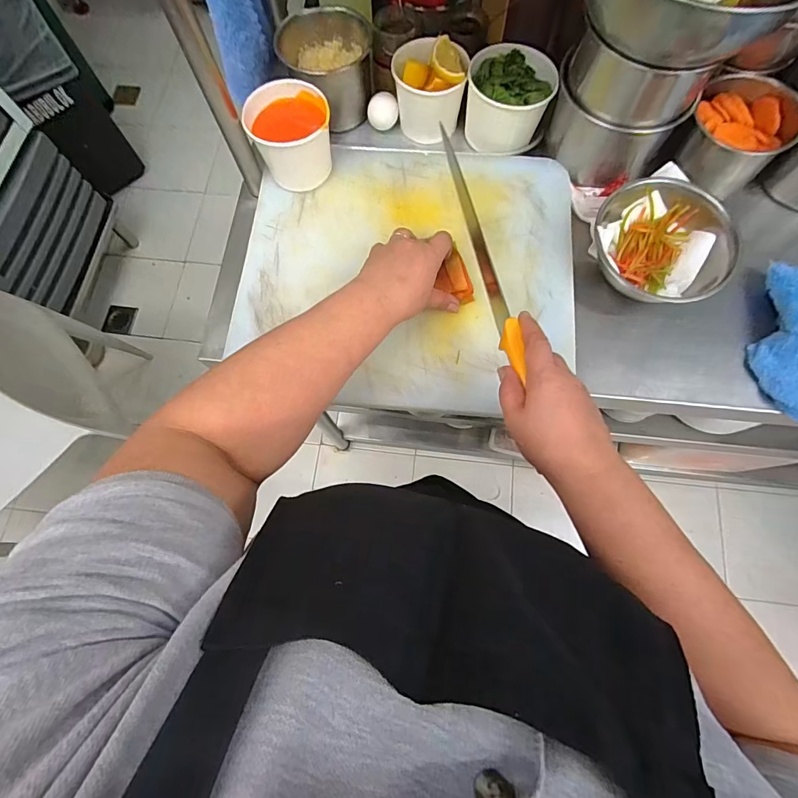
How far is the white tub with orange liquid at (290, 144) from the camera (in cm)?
51.9
